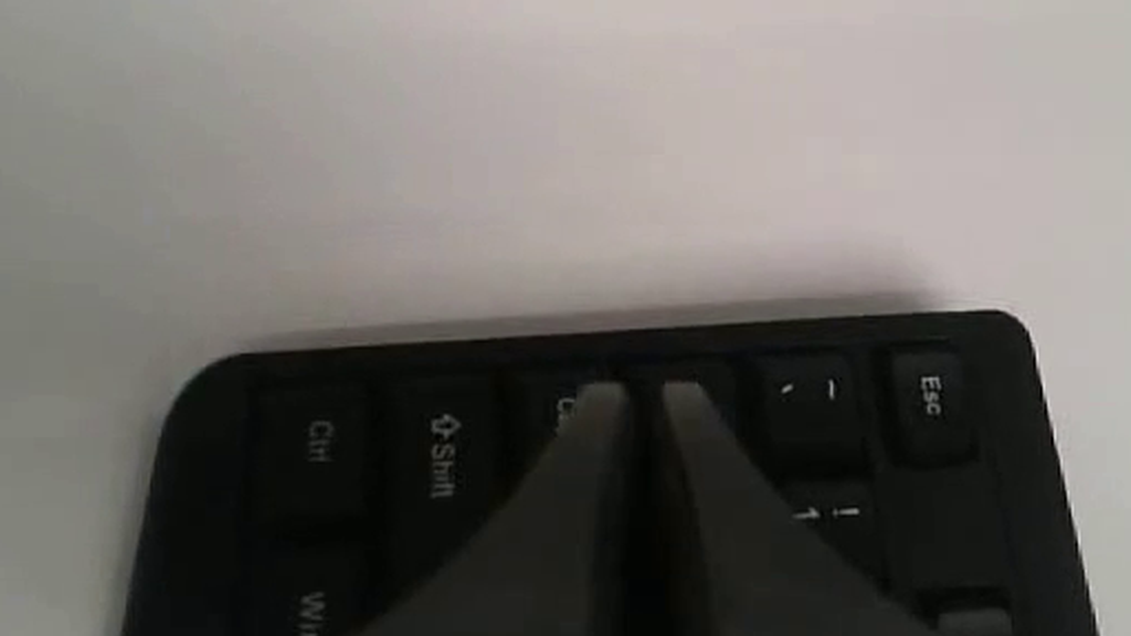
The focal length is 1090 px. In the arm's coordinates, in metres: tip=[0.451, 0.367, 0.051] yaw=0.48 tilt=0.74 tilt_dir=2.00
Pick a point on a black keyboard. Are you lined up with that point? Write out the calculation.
Black keyboard: pixel (328, 475)
Spot straight below the gripper: (609, 564)
Offset right in the picture ≈ -0.043 m
Offset up in the picture ≈ 0.011 m
Picture right, in the arm's axes = (cos(yaw), sin(yaw)) = (cos(0.48), sin(0.48)) = (0.887, 0.462)
Picture up, in the arm's axes = (-sin(yaw), cos(yaw)) = (-0.462, 0.887)
Move = offset right · picture right + offset up · picture up = -0.043 · (0.887, 0.462) + 0.011 · (-0.462, 0.887) = (-0.043, -0.010) m
Goal = tip + move = (0.451, 0.367) + (-0.043, -0.010) = (0.408, 0.357) m
Distance to move = √((-0.043)² + (-0.010)²) = 0.044 m
Lined up (within 0.02 m)? 0.044 ≥ 0.02, so no
